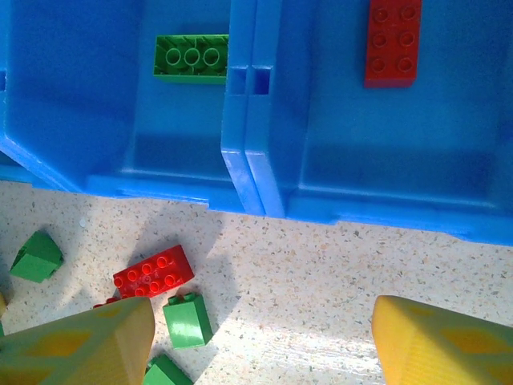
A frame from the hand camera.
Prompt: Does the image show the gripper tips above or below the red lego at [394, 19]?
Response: In the image, the gripper tips are below the red lego at [394, 19].

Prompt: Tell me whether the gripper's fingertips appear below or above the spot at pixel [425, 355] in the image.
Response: The gripper's fingertips appear above the spot at pixel [425, 355] in the image.

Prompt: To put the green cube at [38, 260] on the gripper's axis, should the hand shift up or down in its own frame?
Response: In the end effector's frame, pointing straight at the green cube at [38, 260] requires the gripper to move down.

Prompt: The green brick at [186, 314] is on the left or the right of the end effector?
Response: I'm going with left.

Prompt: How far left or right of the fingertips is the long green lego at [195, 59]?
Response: 0.051 m to the left or so.

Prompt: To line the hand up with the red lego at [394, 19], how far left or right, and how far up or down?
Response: It needs 0.086 m to the right and 0.085 m up.

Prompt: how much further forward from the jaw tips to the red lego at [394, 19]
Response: About 0.161 m, forward only.

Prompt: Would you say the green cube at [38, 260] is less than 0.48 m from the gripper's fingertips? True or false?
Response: true

